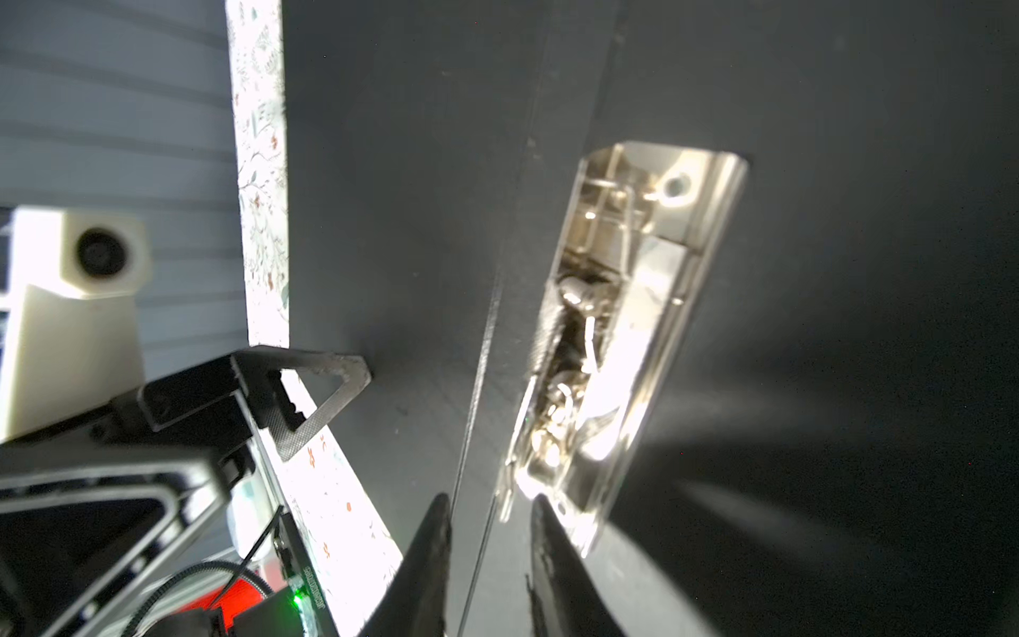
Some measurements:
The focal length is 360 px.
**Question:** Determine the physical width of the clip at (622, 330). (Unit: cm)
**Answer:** 3.6 cm.

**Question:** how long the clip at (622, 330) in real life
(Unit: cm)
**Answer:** 10.0 cm.

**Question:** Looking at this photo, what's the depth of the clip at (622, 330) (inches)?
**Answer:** 3.4 in.

